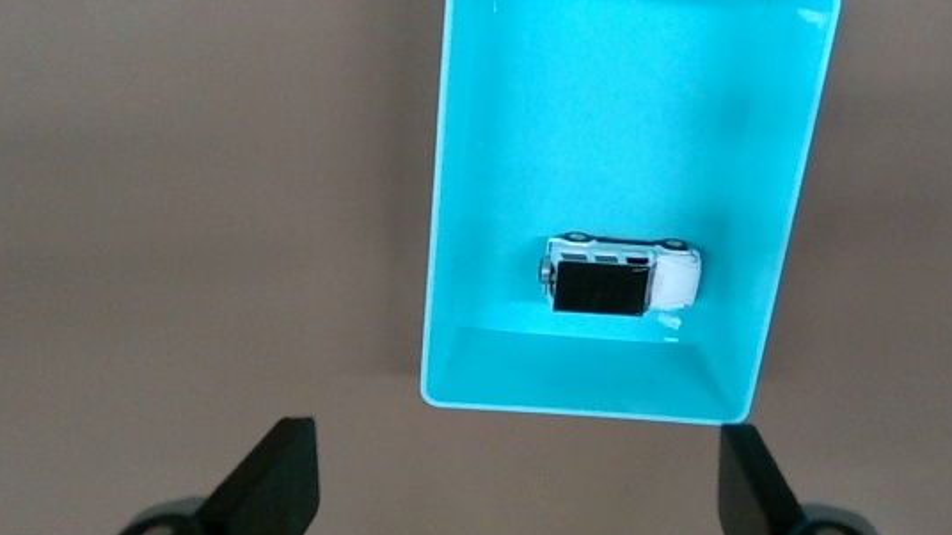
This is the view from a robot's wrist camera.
### If the image were mistakenly rotated 180 degrees, which side of centre would the toy land on, right or left?
left

### Is the strip of image to the left of the toy narrower than the strip to its right?
no

